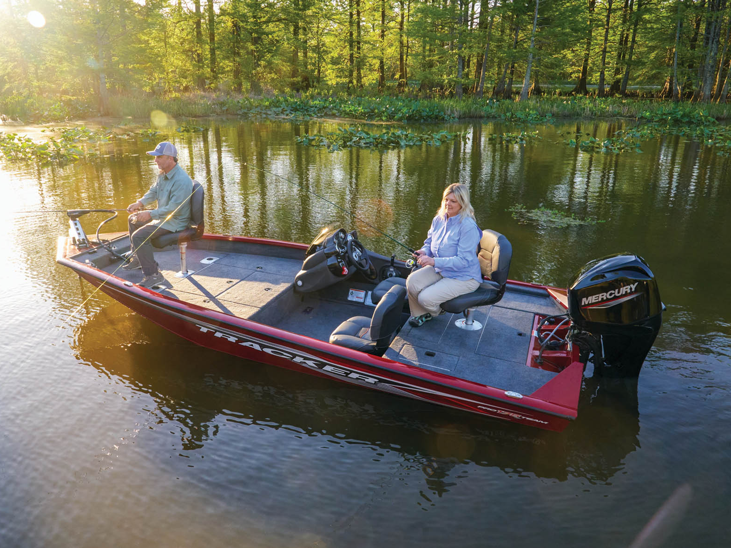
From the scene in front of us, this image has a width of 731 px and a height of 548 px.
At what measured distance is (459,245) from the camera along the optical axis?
488 centimetres

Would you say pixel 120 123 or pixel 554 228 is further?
pixel 120 123

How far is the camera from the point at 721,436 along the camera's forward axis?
448 cm

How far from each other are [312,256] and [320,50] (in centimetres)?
3864

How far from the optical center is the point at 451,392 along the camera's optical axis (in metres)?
4.27

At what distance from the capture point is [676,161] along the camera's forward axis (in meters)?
16.2

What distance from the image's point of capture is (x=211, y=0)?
33703mm

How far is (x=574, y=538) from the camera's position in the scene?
3555 millimetres

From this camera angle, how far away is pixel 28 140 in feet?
54.0

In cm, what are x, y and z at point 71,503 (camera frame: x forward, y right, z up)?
(375, -218, -170)

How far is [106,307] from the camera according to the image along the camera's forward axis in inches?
265

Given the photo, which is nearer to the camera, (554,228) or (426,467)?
(426,467)

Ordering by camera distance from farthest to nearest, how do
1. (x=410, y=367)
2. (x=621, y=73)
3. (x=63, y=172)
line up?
1. (x=621, y=73)
2. (x=63, y=172)
3. (x=410, y=367)

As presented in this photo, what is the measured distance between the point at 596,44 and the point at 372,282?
43.1 m

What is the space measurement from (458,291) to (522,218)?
6114mm

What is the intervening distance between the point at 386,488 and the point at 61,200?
10.6 m

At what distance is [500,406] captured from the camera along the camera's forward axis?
13.7 feet

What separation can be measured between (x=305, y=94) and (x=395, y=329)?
30.8 meters

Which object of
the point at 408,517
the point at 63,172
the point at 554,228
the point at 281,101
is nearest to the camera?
the point at 408,517

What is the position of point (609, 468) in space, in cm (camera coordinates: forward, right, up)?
(420, 195, -156)

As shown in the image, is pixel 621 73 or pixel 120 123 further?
pixel 621 73

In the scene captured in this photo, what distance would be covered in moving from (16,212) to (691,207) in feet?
46.1

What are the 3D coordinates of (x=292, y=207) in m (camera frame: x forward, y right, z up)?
(11.04, -1.58, 1.43)
